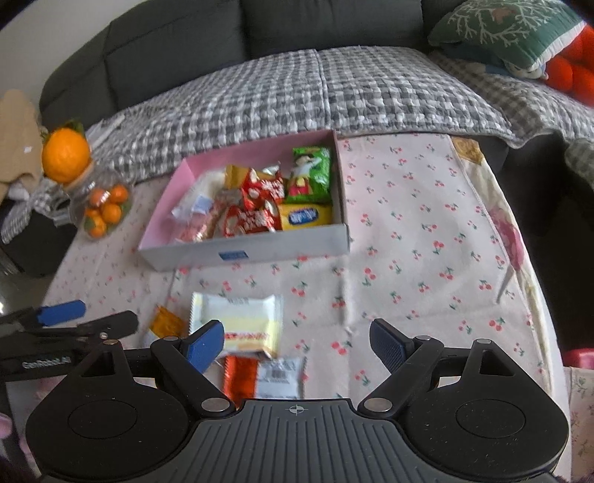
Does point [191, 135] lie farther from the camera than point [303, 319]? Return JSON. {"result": true}
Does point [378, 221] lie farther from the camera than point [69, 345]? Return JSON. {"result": true}
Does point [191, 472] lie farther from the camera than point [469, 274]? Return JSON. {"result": false}
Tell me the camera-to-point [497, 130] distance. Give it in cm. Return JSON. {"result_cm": 33.7}
